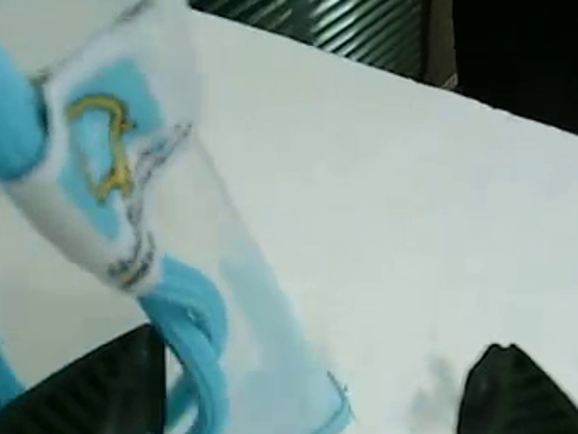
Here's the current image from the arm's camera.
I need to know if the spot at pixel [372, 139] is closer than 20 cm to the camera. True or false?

False.

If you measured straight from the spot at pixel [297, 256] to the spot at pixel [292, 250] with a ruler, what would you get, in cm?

About 0.6 cm.

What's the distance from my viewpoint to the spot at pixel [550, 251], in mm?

361 mm, roughly.

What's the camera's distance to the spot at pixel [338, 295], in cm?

Estimated at 34.8 cm.

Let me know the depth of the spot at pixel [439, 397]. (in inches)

Close to 12.1 in.

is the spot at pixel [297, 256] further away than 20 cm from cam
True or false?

True.

